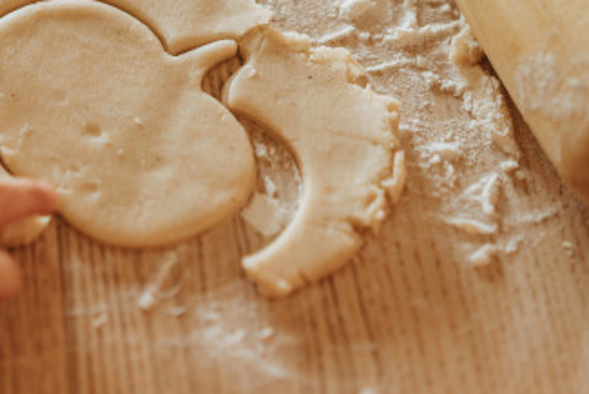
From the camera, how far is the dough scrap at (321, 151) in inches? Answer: 19.3 inches
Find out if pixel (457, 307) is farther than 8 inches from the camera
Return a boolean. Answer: true
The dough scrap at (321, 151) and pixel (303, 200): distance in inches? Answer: 0.6 inches
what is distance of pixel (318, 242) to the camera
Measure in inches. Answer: 18.8 inches
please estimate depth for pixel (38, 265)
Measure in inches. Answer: 18.8 inches
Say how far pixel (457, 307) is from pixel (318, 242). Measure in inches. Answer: 1.6 inches
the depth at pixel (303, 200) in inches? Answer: 19.1 inches
